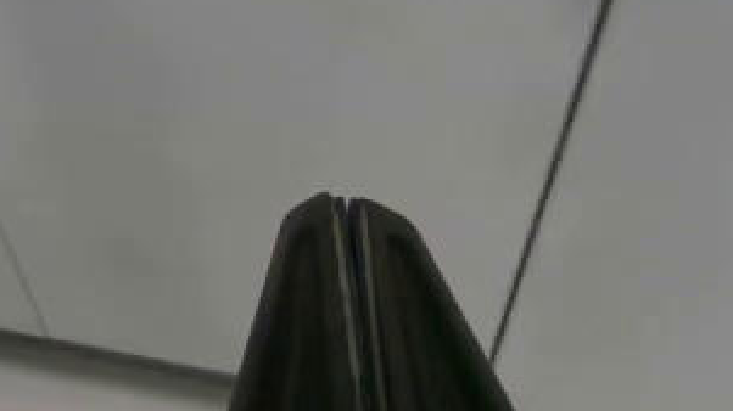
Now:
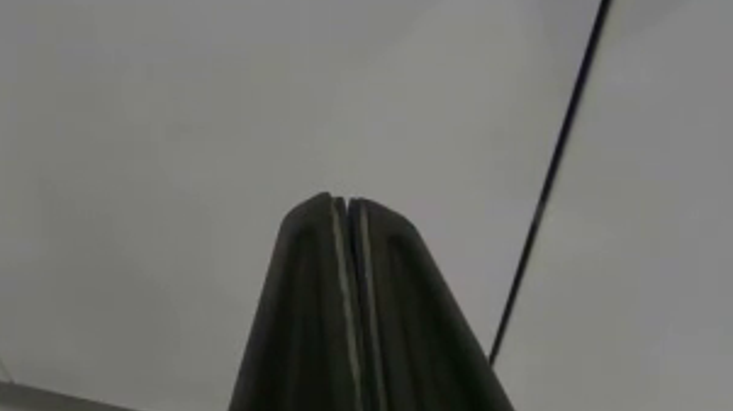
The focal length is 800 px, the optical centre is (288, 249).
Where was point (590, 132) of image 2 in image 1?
[610, 64]
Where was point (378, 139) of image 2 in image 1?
[416, 75]
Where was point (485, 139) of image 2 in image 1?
[515, 73]
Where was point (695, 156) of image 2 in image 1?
[705, 85]
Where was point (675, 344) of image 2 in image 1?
[684, 272]
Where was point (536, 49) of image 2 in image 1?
out of view
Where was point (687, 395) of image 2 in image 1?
[695, 324]
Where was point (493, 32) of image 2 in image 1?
out of view
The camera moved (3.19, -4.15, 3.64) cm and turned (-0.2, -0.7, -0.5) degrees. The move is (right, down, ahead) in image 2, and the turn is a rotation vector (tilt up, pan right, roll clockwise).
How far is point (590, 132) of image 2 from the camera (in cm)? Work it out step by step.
Match in image 1: (610, 64)
Lens distortion: small
Without the rotation = (610, 64) rotated by (0.2, 0.7, 0.5) degrees = (623, 63)
Disparity in y = 63 - 132 = -69 px
Pixels from centre = 63 - 249 = -186 px
Depth = (focal length * move down - pixels from centre * move ahead) / disparity = (800 * (-4.15) - (-186) * 3.64) / (-69) = (-3320 - (-677.04)) / (-69) = -2642.96 / (-69) = 38.3 cm
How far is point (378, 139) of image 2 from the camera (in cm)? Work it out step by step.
Match in image 1: (416, 75)
Lens distortion: small
Without the rotation = (416, 75) rotated by (0.2, 0.7, 0.5) degrees = (428, 73)
Disparity in y = 73 - 139 = -66 px
Pixels from centre = 73 - 249 = -176 px
Depth = (focal length * move down - pixels from centre * move ahead) / disparity = (800 * (-4.15) - (-176) * 3.64) / (-66) = (-3320 - (-640.64)) / (-66) = -2679.36 / (-66) = 40.6 cm
